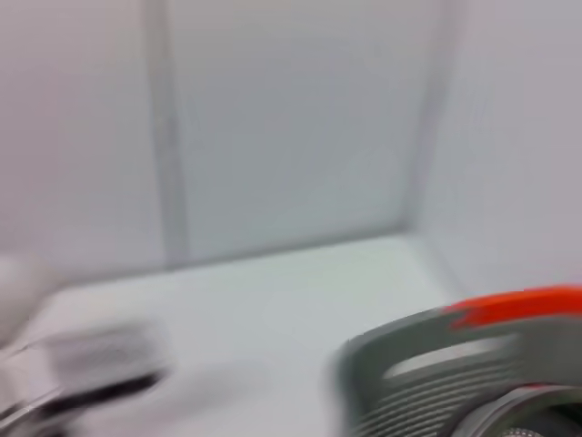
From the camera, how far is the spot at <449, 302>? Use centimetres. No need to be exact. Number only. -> 73
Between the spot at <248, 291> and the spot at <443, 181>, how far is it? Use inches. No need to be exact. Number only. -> 12
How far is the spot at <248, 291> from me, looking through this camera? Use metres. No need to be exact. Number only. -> 0.75
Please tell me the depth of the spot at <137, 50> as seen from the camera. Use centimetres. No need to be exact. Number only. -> 60
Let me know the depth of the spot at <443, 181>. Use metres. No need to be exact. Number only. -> 0.72
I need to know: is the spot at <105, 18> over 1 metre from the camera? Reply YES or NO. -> NO
